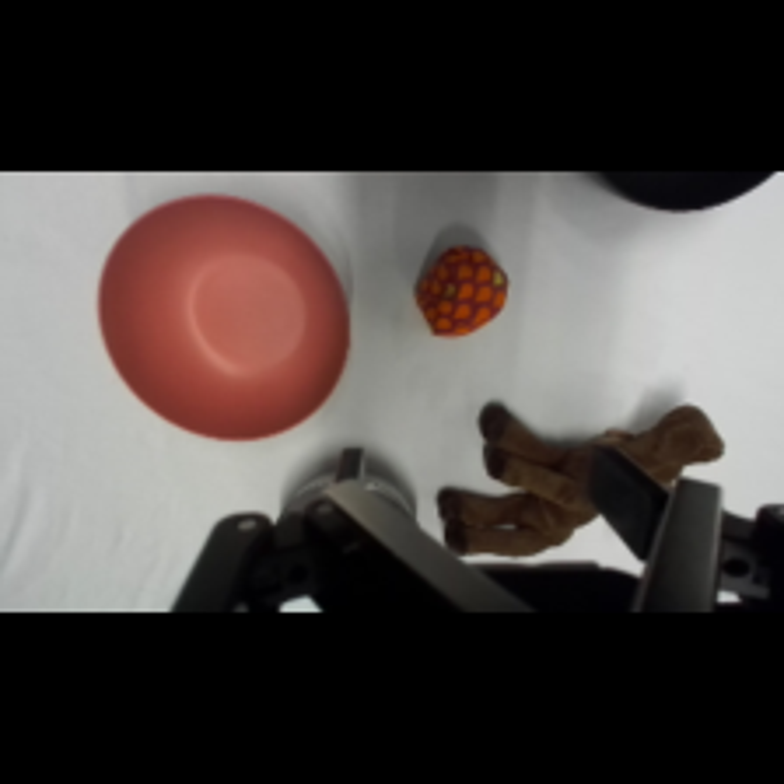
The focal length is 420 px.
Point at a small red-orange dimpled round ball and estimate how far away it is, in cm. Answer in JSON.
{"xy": [463, 292], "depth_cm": 30.9}
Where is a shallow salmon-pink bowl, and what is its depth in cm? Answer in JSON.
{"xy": [222, 316], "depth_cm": 35.3}
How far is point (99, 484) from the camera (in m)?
0.401
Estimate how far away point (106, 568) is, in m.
0.431
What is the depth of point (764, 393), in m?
0.400
